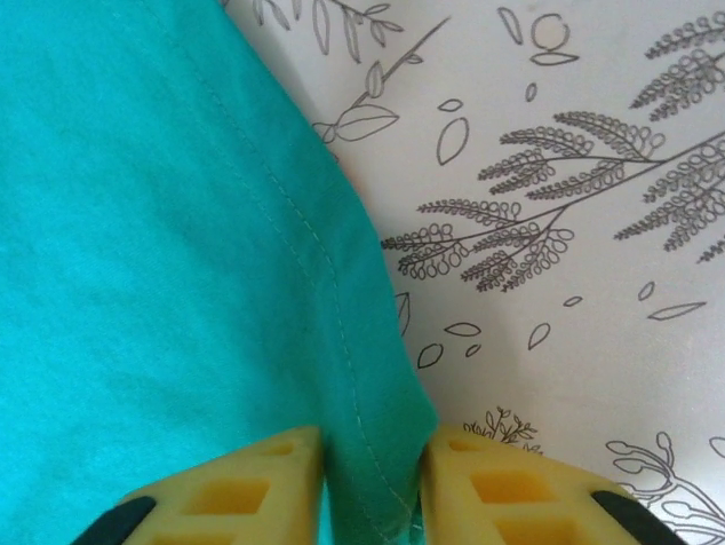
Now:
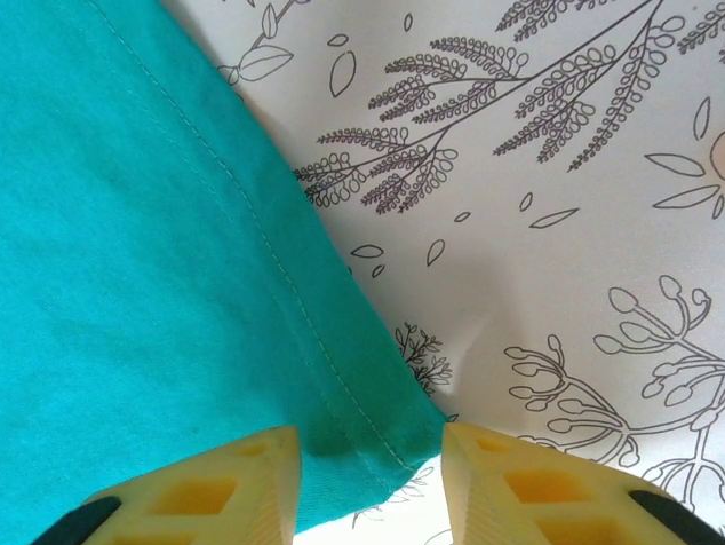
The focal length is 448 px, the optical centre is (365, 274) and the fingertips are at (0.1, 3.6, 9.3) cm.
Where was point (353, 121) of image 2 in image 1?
[460, 192]
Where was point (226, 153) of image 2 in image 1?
[315, 216]
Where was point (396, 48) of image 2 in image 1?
[515, 118]
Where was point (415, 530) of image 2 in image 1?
out of view
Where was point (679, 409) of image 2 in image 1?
out of view
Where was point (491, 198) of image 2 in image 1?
[607, 284]
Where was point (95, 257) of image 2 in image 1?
[159, 310]
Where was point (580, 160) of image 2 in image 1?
[712, 252]
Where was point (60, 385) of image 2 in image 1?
[109, 439]
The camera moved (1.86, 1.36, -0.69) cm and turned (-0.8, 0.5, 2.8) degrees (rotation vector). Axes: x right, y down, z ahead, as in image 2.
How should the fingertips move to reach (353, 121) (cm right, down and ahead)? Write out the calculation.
In image 1: (460, 192)
Lens distortion: small
Corrected for the turn = (460, 192) rotated by (0.8, -0.5, -2.8) degrees = (452, 181)
Parallax in x = 452 - 353 = 99 px
Pixels from centre = 452 - 365 = 87 px
Depth = (focal length * move right - pixels from centre * move ahead) / parallax = (448 * 1.86 - 87 * (-0.69)) / 99 = (833.28 - (-60.03)) / 99 = 893.31 / 99 = 9.0 cm
Right of the camera = (x - centre x) * depth / focal length = (353 - 365) * 9.0 / 448 = -0.2 cm
Down from the camera = (y - centre y) * depth / focal length = (121 - 274) * 9.0 / 448 = -3.1 cm
Offset = (right, down, depth) - fingertips = (-0.2, -3.1, 9.0) - (0.1, 3.6, 9.3) = (-0.3, -6.7, -0.3) cm
If I closed now, would that point be between the fingertips? no
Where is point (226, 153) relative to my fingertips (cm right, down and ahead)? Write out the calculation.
In image 1: (315, 216)
Lens distortion: small
Corrected for the turn = (315, 216) rotated by (0.8, -0.5, -2.8) degrees = (308, 212)
Parallax in x = 308 - 226 = 82 px
Pixels from centre = 308 - 365 = -57 px
Depth = (focal length * move right - pixels from centre * move ahead) / parallax = (448 * 1.86 - (-57) * (-0.69)) / 82 = (833.28 - 39.33) / 82 = 793.95 / 82 = 9.7 cm
Right of the camera = (x - centre x) * depth / focal length = (226 - 365) * 9.7 / 448 = -3.0 cm
Down from the camera = (y - centre y) * depth / focal length = (153 - 274) * 9.7 / 448 = -2.6 cm
Offset = (right, down, depth) - fingertips = (-3.0, -2.6, 9.7) - (0.1, 3.6, 9.3) = (-3.1, -6.2, 0.4) cm
If I closed now, would that point be between the fingertips? no
